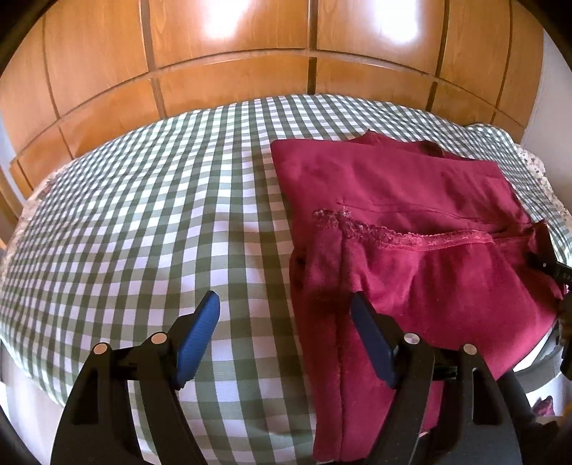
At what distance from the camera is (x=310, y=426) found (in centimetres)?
10.9

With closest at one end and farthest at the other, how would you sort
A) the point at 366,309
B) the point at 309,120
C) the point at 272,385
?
1. the point at 366,309
2. the point at 272,385
3. the point at 309,120

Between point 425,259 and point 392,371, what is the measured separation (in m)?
0.106

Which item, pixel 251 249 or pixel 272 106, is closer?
pixel 251 249

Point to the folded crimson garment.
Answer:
(411, 250)

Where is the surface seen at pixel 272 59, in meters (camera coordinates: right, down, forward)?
(-0.036, -0.448, 0.405)

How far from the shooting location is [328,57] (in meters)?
0.408

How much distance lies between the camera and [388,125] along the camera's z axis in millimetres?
398

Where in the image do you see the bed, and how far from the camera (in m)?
(143, 222), 0.231 m

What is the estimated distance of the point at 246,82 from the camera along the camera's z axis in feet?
1.468

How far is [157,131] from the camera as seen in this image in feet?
1.301

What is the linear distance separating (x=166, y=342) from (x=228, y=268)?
0.121 metres

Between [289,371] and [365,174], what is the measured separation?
19.3cm

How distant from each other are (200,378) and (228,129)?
40.6 cm

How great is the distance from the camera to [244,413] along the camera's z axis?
4.47 inches

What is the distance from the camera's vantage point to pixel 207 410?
0.368ft

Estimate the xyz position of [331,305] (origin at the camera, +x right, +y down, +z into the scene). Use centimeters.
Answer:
(2.5, 3.7, 12.1)

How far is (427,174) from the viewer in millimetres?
207

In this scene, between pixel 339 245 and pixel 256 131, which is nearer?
pixel 339 245
